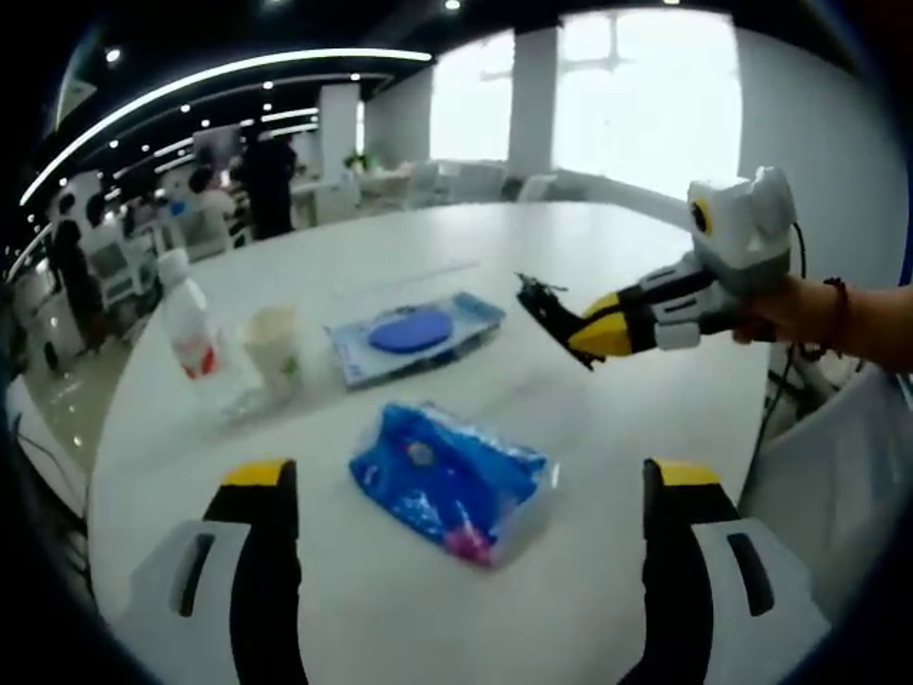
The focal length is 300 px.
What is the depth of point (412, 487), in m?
0.191
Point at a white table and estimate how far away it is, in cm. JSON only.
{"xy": [628, 471], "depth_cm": 21.5}
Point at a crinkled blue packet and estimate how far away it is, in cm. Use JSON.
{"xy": [450, 478], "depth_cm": 18.9}
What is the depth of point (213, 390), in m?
0.265
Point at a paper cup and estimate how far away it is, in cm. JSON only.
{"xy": [276, 347], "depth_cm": 23.4}
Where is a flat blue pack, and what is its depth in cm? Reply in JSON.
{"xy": [414, 336], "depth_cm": 35.7}
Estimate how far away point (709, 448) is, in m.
0.222
